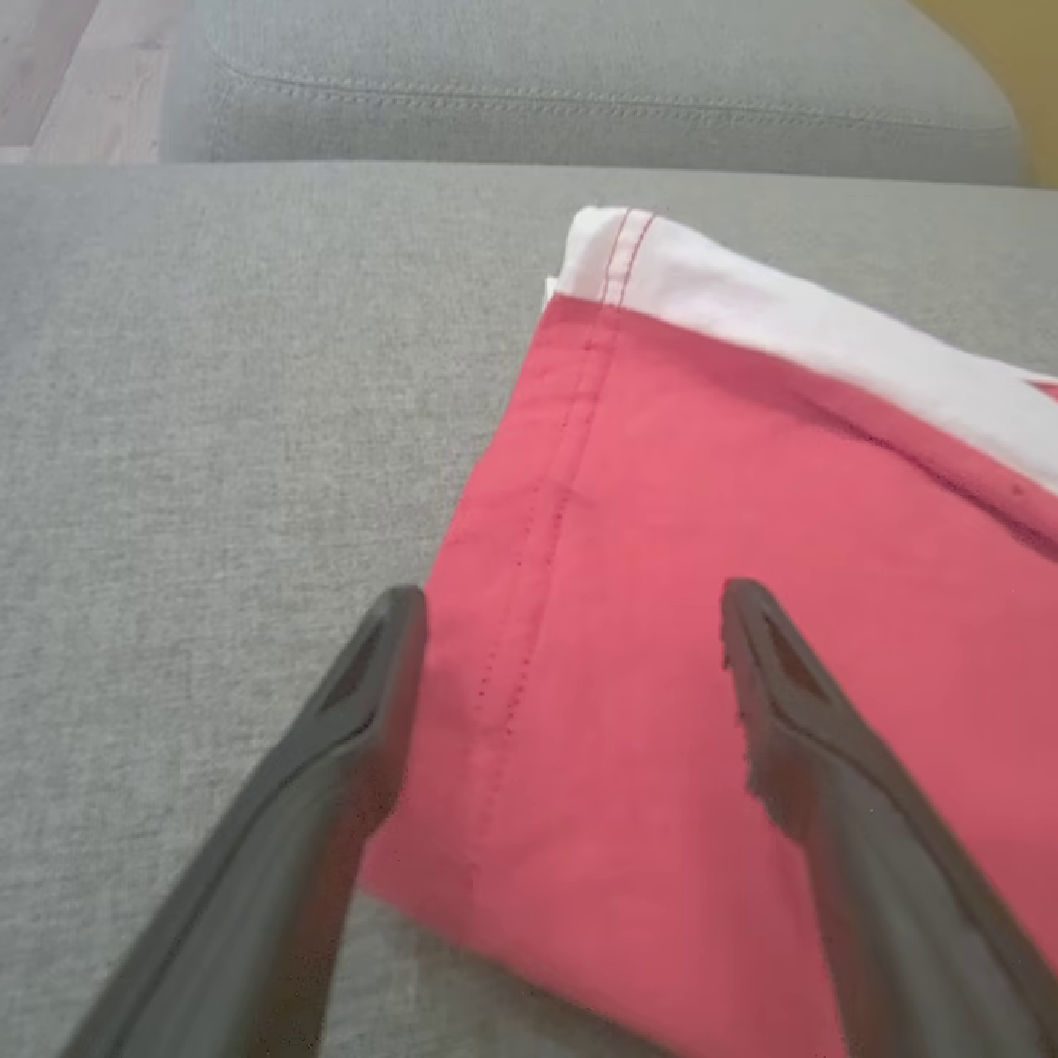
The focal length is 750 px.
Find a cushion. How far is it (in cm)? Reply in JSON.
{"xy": [675, 63], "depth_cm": 41.8}
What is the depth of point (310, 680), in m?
0.12
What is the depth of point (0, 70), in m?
1.00
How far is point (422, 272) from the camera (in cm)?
20.4
